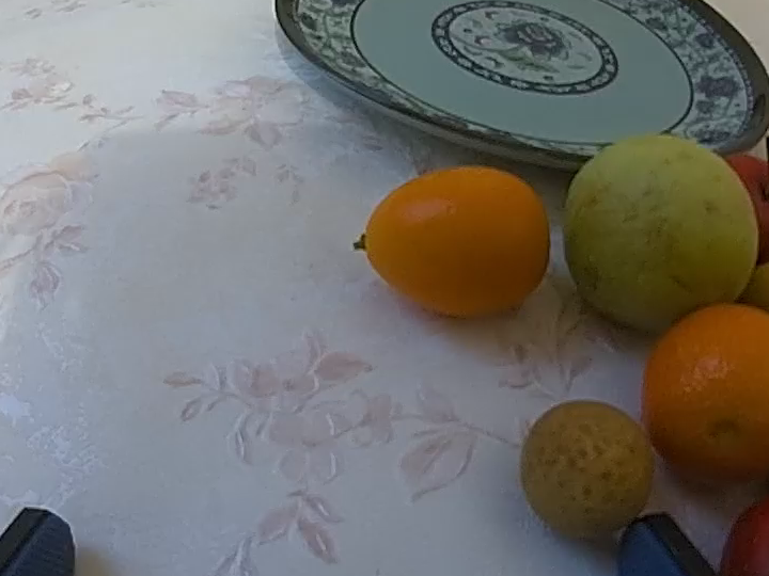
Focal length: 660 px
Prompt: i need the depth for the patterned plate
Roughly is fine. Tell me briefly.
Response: I'd estimate 0.21 m.

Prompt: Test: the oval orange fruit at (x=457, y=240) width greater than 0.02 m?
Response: yes

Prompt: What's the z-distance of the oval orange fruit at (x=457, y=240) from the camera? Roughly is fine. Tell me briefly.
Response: I'd estimate 0.12 m.

